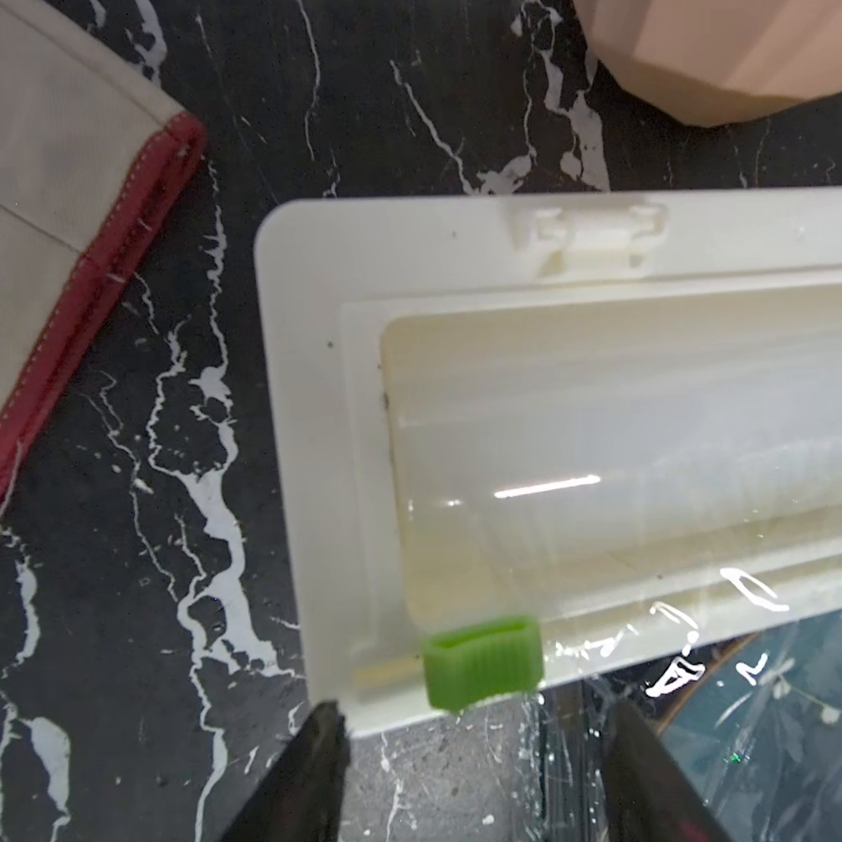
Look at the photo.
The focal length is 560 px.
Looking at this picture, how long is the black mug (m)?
I can't find the black mug in this picture.

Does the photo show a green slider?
Yes.

